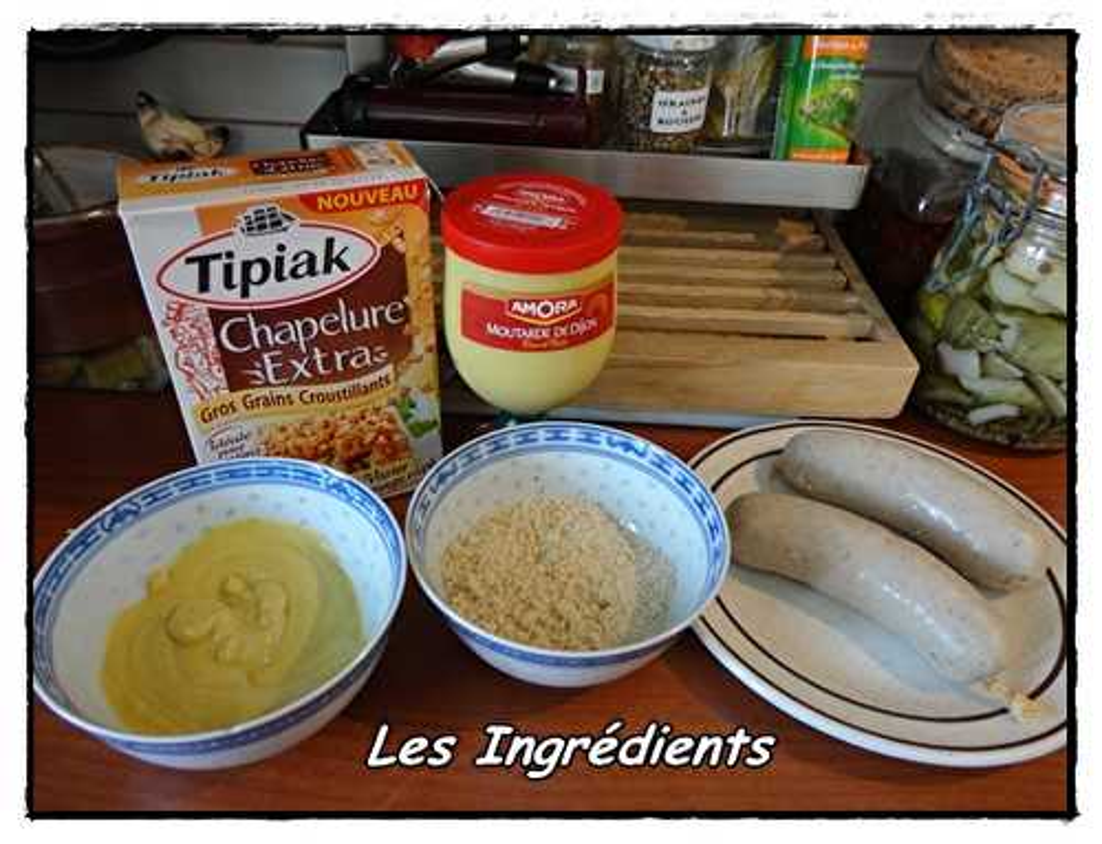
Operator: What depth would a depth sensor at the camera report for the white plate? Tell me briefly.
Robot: The estimated depth of the white plate from the camera is 534mm.
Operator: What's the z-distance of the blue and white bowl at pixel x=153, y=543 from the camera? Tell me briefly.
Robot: The distance from the camera to the blue and white bowl at pixel x=153, y=543 is 536mm.
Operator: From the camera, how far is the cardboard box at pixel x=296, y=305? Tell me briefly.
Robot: The camera sees the cardboard box at pixel x=296, y=305 at a depth of 539mm.
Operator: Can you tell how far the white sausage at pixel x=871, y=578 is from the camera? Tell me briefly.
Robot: From the lens, the white sausage at pixel x=871, y=578 is about 528mm away.
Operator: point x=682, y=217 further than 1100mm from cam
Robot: No
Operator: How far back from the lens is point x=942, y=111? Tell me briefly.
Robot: Point x=942, y=111 is at a depth of 676mm.
